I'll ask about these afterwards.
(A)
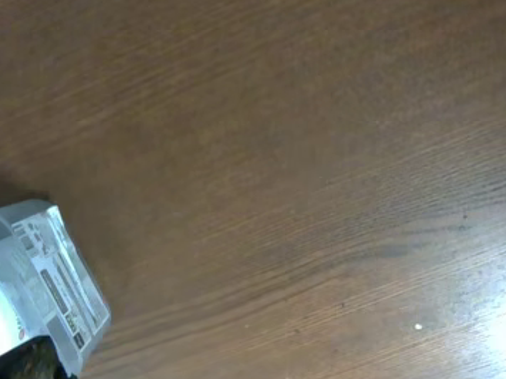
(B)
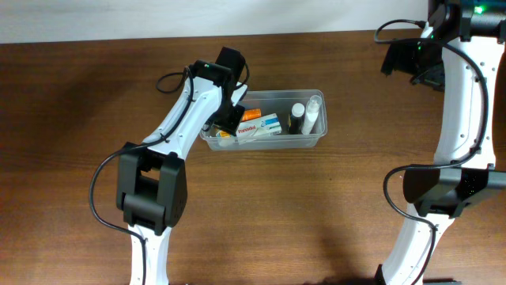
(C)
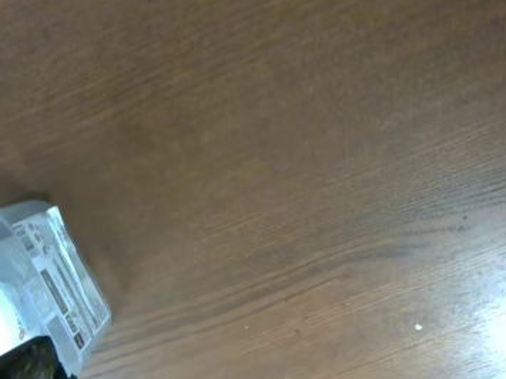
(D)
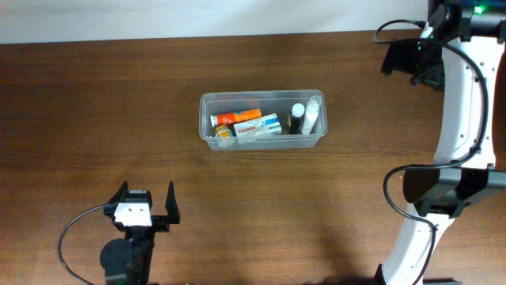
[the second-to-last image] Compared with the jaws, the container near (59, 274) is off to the left.
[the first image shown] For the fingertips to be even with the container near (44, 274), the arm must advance 16.9 cm.
